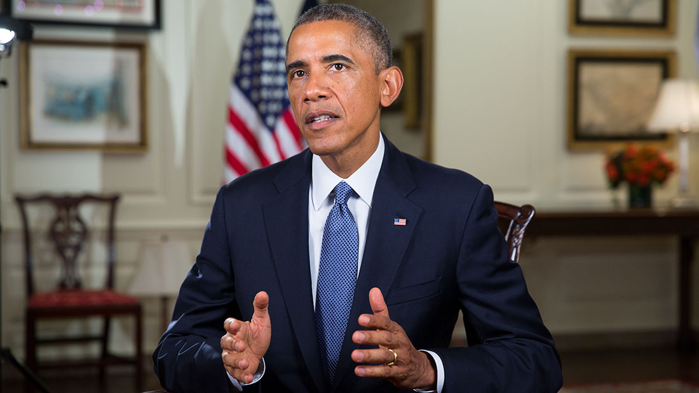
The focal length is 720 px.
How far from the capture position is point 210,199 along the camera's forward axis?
454 cm

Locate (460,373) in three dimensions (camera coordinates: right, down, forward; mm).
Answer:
(205, 326, 1320)

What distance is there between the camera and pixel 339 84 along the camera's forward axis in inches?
57.6

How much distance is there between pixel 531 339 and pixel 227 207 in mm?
711

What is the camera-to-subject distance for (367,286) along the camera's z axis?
1.46 metres

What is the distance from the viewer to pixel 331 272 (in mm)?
1497

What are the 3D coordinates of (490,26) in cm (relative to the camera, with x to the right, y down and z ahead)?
(95, -113, 478)

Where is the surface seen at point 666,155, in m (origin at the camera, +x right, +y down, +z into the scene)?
(2.27, -0.30, 5.12)

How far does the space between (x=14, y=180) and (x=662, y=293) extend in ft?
14.5

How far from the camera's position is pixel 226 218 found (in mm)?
1591

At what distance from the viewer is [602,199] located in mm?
5016

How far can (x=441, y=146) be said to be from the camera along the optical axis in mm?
4770

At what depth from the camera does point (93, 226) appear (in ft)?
14.3

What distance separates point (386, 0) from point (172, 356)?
362 cm

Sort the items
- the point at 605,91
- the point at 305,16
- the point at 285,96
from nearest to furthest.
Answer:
the point at 305,16 → the point at 285,96 → the point at 605,91

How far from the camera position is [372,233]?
1510mm

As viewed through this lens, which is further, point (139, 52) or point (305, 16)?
point (139, 52)

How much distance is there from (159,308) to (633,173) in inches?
123

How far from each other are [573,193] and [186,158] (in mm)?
2637

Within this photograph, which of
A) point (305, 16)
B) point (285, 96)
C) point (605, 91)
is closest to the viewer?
point (305, 16)

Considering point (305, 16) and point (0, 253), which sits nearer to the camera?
point (305, 16)

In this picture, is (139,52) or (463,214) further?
(139,52)

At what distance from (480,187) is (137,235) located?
130 inches
